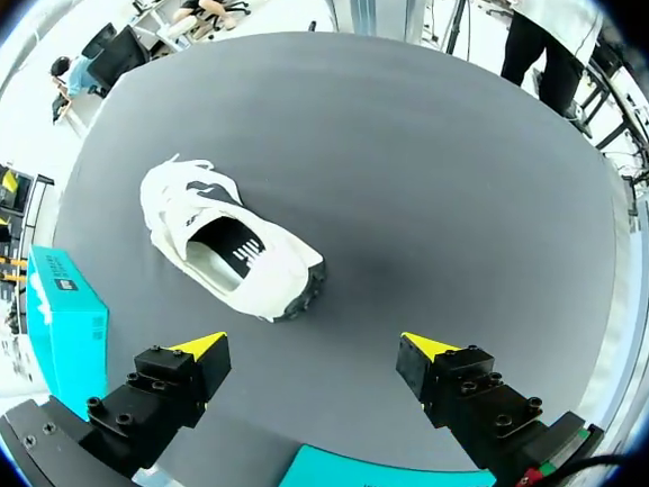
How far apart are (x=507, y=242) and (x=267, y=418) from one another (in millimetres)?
373

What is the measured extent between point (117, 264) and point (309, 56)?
507mm

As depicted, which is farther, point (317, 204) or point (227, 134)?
point (227, 134)

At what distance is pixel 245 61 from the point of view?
34.1 cm

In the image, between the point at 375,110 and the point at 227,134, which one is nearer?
the point at 375,110

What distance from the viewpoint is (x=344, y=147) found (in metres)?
0.277

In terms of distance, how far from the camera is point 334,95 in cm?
29.4

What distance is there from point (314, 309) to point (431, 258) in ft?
0.459

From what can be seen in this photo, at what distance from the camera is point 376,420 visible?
21.8 centimetres

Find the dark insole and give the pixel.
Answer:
(231, 245)

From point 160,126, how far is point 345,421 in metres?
0.581

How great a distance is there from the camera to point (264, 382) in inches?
9.62

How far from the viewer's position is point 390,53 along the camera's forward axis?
0.299 m

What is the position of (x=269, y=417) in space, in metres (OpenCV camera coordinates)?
(-0.067, 0.220, 0.235)

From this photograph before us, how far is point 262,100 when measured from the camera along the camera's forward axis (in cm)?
31.2

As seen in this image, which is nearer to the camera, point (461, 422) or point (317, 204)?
point (461, 422)

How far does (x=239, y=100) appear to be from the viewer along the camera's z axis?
32.0cm

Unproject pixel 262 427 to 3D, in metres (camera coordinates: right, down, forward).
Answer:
(-0.078, 0.241, 0.233)
